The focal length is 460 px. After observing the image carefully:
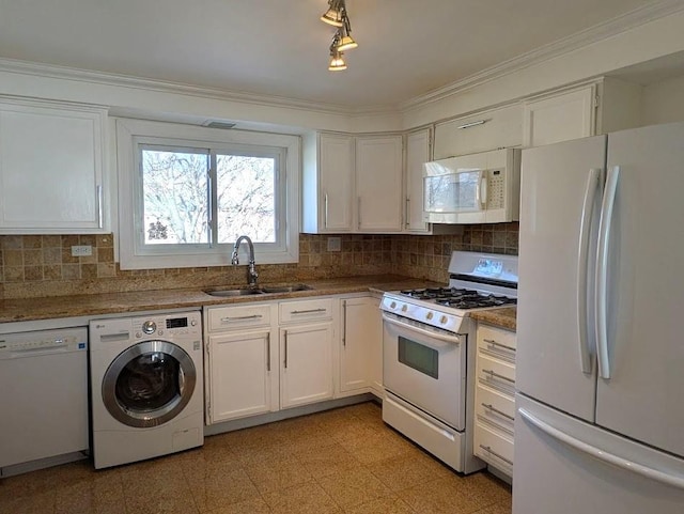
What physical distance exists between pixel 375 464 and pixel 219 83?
8.56ft

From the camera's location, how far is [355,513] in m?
2.28

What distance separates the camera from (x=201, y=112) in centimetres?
317

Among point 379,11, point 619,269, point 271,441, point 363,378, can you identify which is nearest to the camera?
point 619,269

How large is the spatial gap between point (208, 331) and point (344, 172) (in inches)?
65.4

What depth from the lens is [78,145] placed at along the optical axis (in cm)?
283

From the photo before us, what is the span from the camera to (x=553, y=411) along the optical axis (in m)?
1.84

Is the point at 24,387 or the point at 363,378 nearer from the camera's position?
the point at 24,387

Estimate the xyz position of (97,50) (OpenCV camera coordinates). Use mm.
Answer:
(-1314, -1110, 2463)

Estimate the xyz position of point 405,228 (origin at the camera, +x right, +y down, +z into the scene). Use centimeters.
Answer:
(51, -23, 366)

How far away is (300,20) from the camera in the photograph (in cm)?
209

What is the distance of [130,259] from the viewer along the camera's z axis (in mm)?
3314

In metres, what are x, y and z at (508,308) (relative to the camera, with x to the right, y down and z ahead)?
(0.96, 0.30, 2.64)

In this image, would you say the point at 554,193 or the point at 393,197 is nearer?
the point at 554,193

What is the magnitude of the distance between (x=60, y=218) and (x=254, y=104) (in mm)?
1495

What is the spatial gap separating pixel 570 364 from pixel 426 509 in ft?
3.68

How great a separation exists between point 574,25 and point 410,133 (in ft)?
5.12

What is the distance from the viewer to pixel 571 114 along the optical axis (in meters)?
2.38

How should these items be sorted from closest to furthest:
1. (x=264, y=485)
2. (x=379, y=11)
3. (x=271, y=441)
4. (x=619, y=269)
(x=619, y=269) → (x=379, y=11) → (x=264, y=485) → (x=271, y=441)

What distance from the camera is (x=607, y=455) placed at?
5.24ft

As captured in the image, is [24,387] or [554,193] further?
[24,387]

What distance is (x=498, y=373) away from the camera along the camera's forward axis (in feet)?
7.97

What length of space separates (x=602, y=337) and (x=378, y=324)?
6.74 ft
